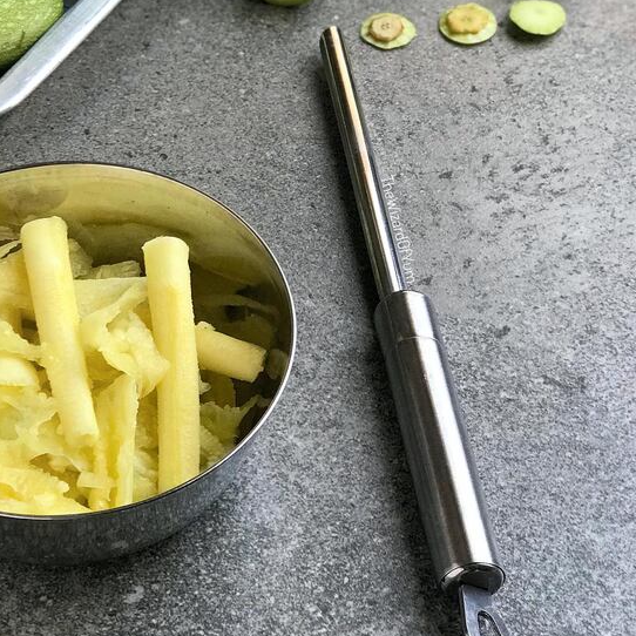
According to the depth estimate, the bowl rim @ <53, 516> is fifty-five centimetres from the camera.
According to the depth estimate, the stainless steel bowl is sixty-five centimetres from the camera.
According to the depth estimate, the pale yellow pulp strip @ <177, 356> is sixty centimetres from the camera.
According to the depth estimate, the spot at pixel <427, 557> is sixty centimetres from the camera.
